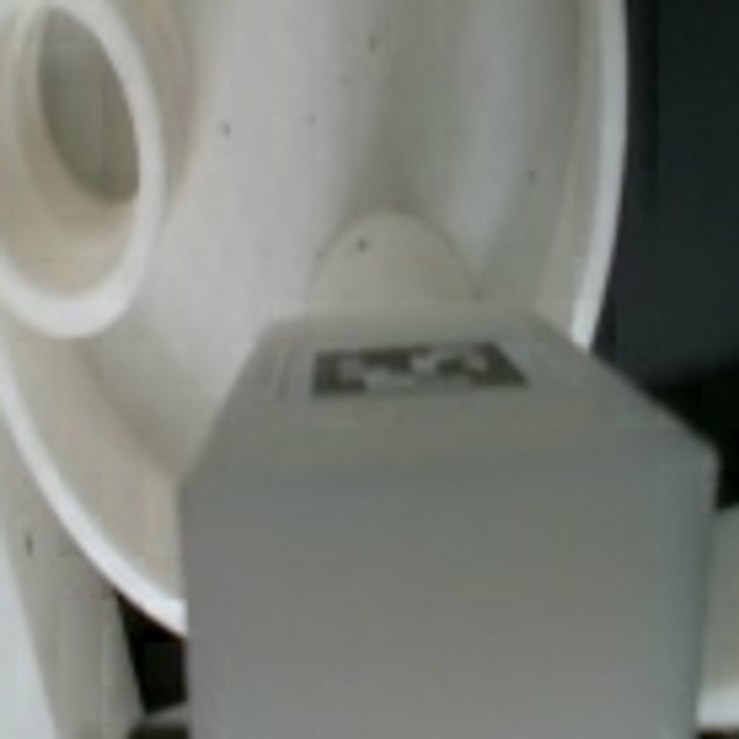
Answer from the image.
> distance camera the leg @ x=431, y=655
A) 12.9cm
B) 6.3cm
B
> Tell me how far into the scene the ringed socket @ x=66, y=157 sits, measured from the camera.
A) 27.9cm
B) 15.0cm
B
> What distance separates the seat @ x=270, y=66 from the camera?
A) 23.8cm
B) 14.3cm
B
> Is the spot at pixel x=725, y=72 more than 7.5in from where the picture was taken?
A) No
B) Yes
A
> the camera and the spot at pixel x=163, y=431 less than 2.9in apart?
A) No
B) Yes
A
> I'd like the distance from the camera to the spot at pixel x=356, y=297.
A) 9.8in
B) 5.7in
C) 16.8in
B
